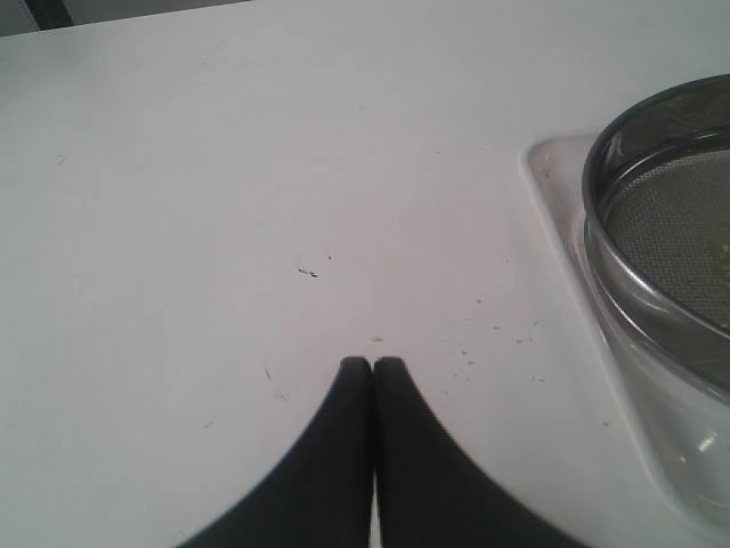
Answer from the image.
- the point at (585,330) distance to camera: 27.0 cm
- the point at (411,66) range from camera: 48.8 cm
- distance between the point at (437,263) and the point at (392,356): 6.7 cm
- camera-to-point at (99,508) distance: 23.3 cm
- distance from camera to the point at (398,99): 45.0 cm
